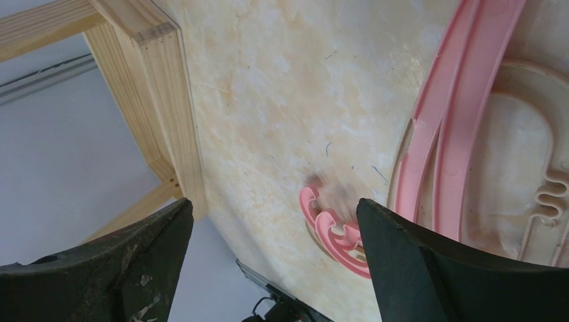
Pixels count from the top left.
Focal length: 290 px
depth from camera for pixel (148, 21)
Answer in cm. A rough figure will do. I'd estimate 32 cm.
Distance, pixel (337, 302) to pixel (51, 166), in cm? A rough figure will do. About 76 cm, straight-line.
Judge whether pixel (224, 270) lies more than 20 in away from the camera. yes
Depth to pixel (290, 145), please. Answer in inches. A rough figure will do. 12 in or so.
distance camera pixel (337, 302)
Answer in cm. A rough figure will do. About 47 cm from the camera.
